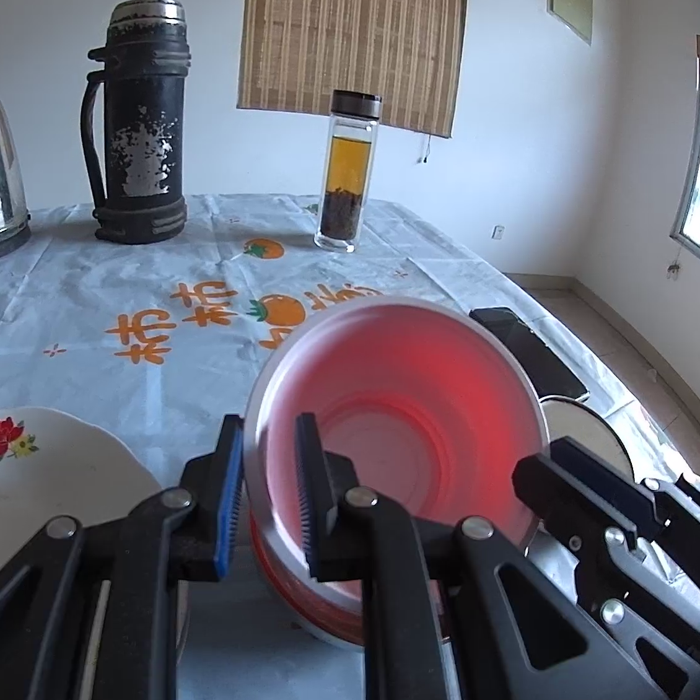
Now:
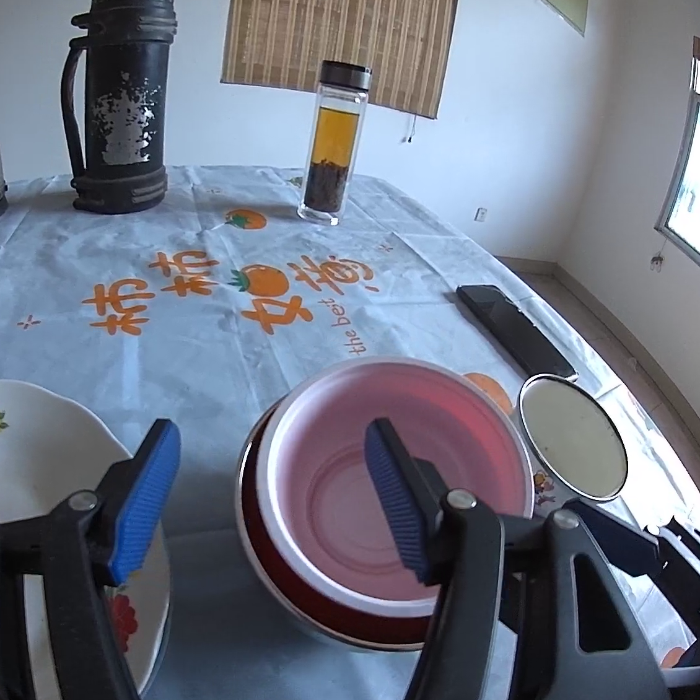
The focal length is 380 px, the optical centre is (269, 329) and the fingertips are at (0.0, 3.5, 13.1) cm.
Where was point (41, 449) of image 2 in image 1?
[69, 471]
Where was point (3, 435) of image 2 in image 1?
[33, 457]
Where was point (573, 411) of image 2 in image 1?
[580, 429]
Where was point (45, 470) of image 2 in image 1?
[72, 490]
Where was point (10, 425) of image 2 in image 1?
[39, 448]
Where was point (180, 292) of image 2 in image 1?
[201, 322]
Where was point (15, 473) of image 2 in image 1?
[44, 493]
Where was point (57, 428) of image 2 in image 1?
[84, 451]
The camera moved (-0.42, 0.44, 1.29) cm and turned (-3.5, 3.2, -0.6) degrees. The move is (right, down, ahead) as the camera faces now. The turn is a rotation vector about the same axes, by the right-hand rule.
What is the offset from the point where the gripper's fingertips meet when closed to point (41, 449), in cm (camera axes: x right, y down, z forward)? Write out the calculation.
In image 1: (69, 471)
Lens distortion: too large to triangulate
Estimated depth ≈ 15.0 cm
Right of the camera ≈ -10.8 cm
Down from the camera ≈ 5.7 cm
Offset = (right, down, depth) - fingertips = (-10.8, 5.7, 15.0) - (0.0, 3.5, 13.1) = (-10.8, 2.2, 1.9) cm
Between the fingers? no
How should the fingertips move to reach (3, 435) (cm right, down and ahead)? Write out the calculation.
In image 1: (33, 457)
Lens distortion: too large to triangulate
Estimated depth ≈ 14.8 cm
Right of the camera ≈ -13.1 cm
Down from the camera ≈ 5.2 cm
Offset = (right, down, depth) - fingertips = (-13.1, 5.2, 14.8) - (0.0, 3.5, 13.1) = (-13.1, 1.7, 1.7) cm
Between the fingers? no
